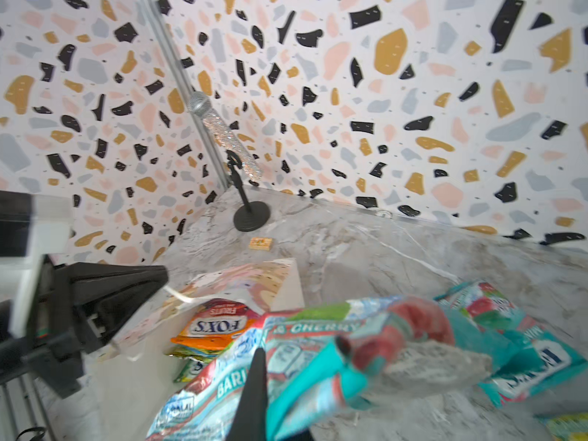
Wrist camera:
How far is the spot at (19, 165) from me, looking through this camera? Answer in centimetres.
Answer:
roughly 47.1cm
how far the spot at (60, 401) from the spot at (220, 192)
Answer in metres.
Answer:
roughly 0.688m
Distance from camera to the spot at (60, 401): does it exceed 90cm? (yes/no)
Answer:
no
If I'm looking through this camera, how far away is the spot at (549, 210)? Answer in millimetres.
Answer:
roughly 484mm
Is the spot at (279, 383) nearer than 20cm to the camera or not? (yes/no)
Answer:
yes
